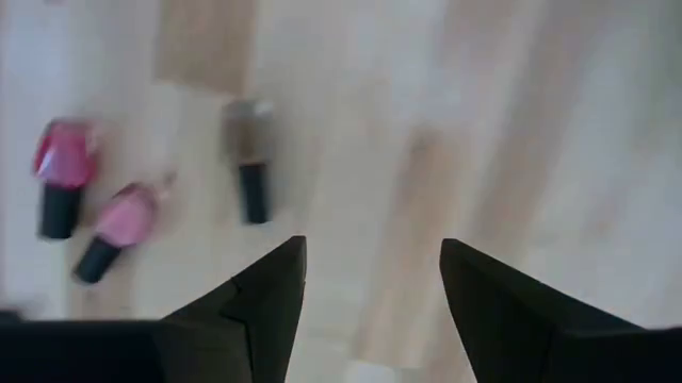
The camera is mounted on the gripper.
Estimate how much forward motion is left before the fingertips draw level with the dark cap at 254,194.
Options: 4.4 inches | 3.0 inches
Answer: 3.0 inches
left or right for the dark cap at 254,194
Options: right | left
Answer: left
